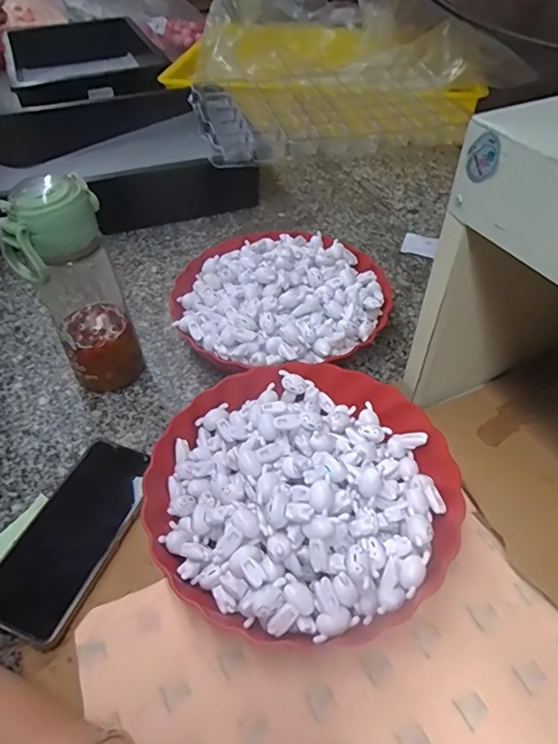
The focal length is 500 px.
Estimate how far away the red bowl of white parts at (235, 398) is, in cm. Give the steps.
Opposite edges: (142, 505), (465, 505)
Physical size: about 26.5 cm
Size in pixels = 465 - 142 = 323 px
Depth = focal length * physical size / size in pixels = 500 * 26.5 / 323 = 41.0 cm
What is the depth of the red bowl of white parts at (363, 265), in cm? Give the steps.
Opposite edges: (170, 311), (392, 288)
Physical size: about 25.9 cm
Size in pixels = sqrt((392 - 170)^2 + (311 - 288)^2) = 223 px
Depth = focal length * physical size / size in pixels = 500 * 25.9 / 223 = 58.1 cm
